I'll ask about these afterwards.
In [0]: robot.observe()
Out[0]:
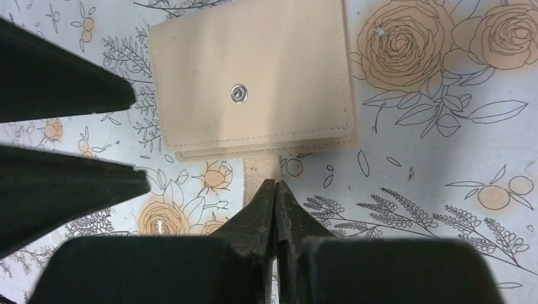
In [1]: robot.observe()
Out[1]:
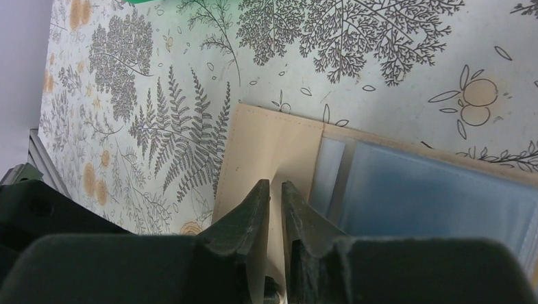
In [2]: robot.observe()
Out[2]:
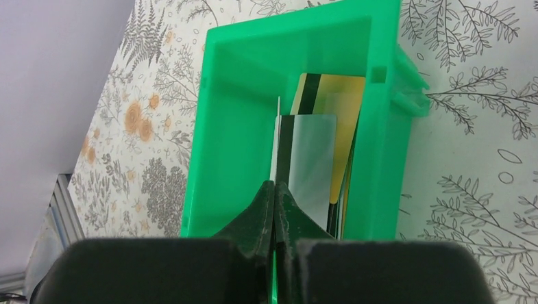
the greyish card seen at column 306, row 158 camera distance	212 mm
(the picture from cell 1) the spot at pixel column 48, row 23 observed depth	489 mm
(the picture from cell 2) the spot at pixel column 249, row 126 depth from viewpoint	216 mm
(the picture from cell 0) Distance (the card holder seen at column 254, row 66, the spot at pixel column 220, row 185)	71 mm
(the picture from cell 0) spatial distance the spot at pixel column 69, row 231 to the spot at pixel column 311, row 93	208 mm
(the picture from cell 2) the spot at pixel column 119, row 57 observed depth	449 mm
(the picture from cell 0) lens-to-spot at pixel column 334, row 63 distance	135 mm
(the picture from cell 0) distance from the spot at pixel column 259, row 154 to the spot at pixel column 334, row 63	61 mm
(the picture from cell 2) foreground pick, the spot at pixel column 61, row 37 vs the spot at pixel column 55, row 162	the spot at pixel column 61, row 37
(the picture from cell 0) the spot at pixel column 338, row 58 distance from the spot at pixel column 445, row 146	62 mm
